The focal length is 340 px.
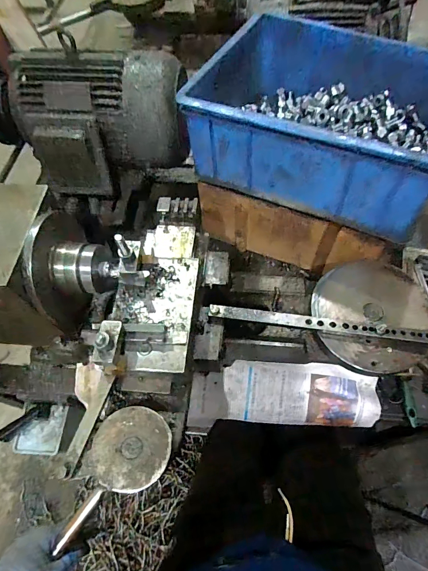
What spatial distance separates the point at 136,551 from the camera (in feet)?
3.330

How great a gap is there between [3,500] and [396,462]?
1402 millimetres

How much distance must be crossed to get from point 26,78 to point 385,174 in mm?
621

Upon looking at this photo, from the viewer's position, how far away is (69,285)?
467mm

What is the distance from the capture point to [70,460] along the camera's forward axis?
0.402 metres

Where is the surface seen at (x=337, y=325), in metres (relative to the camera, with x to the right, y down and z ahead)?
(0.186, 0.061, 0.493)

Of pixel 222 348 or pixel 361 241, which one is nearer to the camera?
pixel 222 348

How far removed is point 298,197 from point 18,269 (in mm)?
418

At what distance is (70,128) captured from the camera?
2.006 feet

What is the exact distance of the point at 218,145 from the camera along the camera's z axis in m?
0.565

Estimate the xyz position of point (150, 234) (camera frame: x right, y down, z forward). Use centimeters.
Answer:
(-11.0, -8.6, 61.6)

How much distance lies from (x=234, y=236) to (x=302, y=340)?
0.948ft

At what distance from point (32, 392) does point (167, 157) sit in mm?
521

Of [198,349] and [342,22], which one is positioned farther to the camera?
[342,22]

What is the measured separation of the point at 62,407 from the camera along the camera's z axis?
2.176 feet

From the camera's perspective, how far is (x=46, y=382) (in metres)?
0.663

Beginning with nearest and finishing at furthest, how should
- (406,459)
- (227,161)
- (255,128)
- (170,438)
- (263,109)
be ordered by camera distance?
(170,438), (255,128), (227,161), (263,109), (406,459)

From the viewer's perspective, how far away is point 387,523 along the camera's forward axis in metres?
1.011

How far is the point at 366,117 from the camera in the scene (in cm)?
57.4

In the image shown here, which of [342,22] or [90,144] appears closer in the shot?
[90,144]

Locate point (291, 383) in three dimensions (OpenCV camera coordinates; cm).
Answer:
(13.6, 17.1, 56.9)

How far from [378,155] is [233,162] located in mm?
226

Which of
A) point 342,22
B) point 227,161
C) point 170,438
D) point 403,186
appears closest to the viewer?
point 170,438
